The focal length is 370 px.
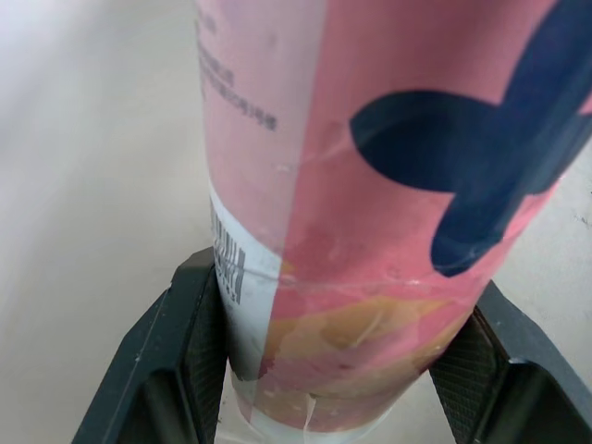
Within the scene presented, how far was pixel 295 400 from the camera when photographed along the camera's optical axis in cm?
6.8

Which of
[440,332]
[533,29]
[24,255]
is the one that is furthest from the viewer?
[24,255]

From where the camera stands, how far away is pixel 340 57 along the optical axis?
42mm

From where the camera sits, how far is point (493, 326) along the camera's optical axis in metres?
0.063

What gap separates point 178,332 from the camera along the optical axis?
0.198ft

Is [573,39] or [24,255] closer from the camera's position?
[573,39]

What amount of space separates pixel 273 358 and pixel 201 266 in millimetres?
23

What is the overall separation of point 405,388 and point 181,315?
46mm

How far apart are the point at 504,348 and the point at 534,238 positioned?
0.278 feet

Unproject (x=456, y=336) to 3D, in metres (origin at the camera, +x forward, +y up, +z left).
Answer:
(0.069, -0.022, -0.031)

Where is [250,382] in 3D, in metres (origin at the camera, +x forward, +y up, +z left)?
(0.073, -0.033, 0.009)

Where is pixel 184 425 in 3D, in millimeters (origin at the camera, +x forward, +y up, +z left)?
(61, -35, 19)

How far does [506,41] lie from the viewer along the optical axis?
0.040 m

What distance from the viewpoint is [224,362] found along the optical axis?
0.077 meters

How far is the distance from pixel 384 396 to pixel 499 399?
0.020 metres

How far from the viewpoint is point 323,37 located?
4.1cm

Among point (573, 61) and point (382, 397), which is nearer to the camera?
point (573, 61)

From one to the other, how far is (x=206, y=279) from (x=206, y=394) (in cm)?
2.1

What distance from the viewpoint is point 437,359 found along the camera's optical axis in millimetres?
70

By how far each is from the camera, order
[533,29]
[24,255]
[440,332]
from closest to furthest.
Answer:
[533,29] → [440,332] → [24,255]

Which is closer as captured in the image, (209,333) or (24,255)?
(209,333)

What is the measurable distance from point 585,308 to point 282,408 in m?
0.110

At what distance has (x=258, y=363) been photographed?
66mm
